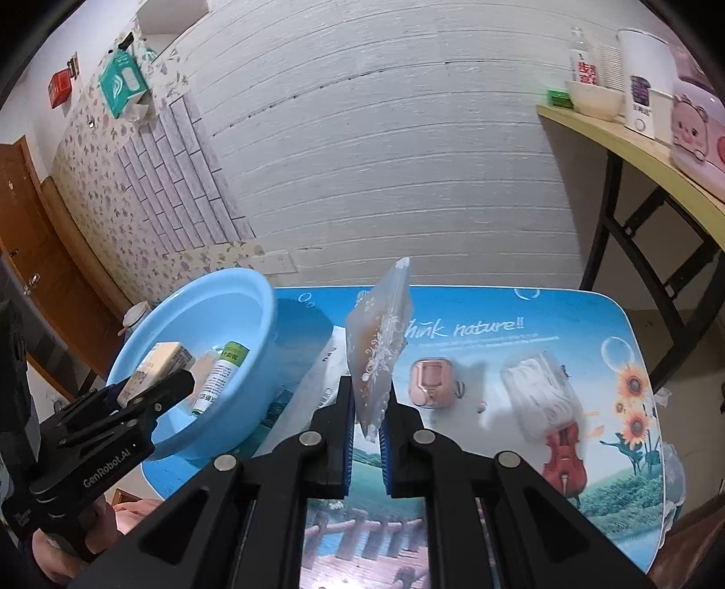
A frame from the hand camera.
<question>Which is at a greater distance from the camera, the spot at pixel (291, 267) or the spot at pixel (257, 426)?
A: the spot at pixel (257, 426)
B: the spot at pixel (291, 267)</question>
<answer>B</answer>
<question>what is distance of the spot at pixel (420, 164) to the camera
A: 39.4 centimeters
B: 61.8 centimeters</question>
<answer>B</answer>
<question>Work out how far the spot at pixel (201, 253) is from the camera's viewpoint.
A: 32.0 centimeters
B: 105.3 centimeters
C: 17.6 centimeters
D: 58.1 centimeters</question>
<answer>B</answer>
